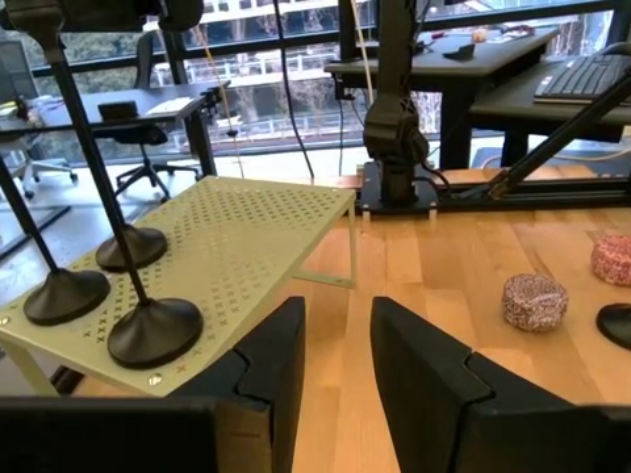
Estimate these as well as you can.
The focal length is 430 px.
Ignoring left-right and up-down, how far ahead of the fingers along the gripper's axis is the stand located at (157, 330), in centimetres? I'd say 16.1 cm.
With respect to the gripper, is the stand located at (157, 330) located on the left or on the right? It's left for the stand located at (157, 330).
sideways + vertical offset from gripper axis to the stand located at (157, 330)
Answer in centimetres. You'd move 10.9 cm left and 10.5 cm down.
